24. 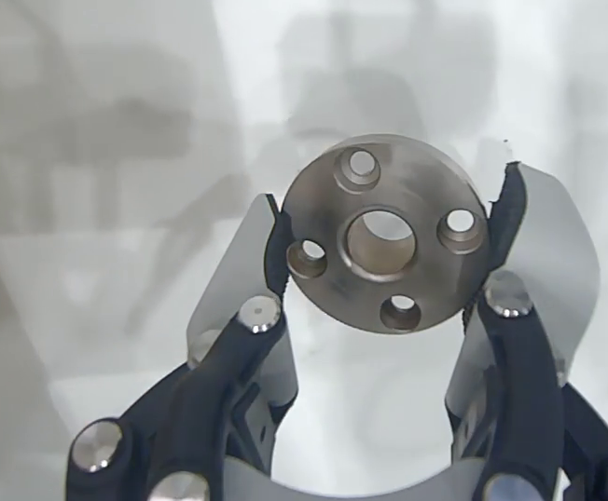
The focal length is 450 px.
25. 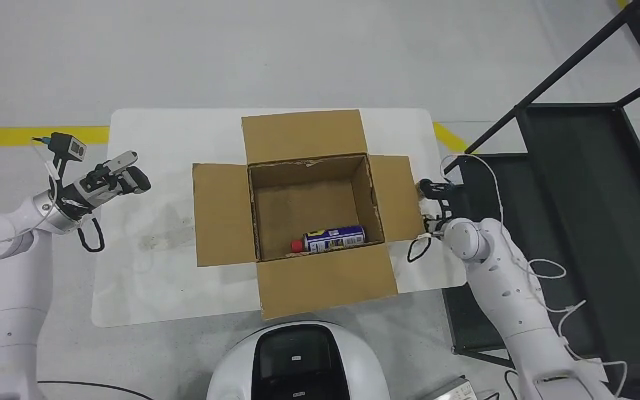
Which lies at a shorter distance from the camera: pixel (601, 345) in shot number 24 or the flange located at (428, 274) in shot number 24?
The flange located at (428, 274) in shot number 24

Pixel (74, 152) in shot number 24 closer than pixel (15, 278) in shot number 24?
Yes

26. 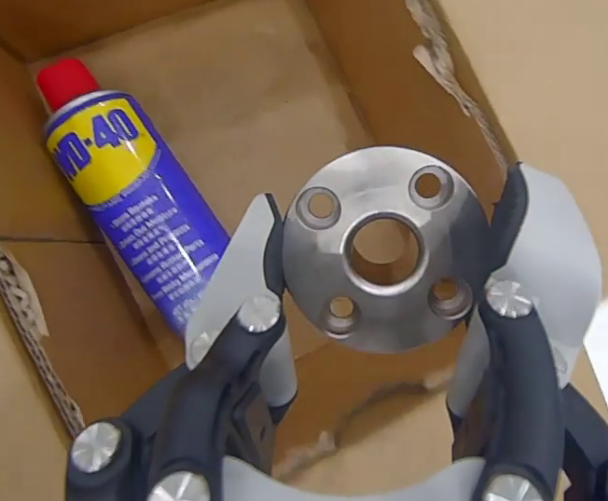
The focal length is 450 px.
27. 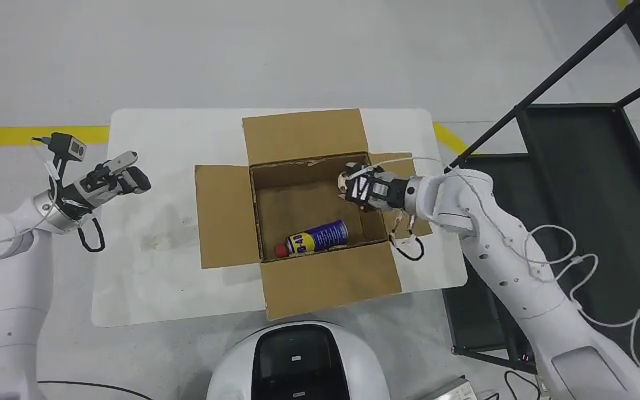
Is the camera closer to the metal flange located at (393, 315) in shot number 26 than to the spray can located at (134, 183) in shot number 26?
Yes

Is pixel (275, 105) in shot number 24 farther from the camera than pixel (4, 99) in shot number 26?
No

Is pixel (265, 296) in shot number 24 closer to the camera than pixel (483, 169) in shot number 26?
Yes

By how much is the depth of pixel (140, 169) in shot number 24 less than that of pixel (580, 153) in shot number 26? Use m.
0.041 metres

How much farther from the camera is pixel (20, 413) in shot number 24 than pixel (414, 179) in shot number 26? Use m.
0.120 metres

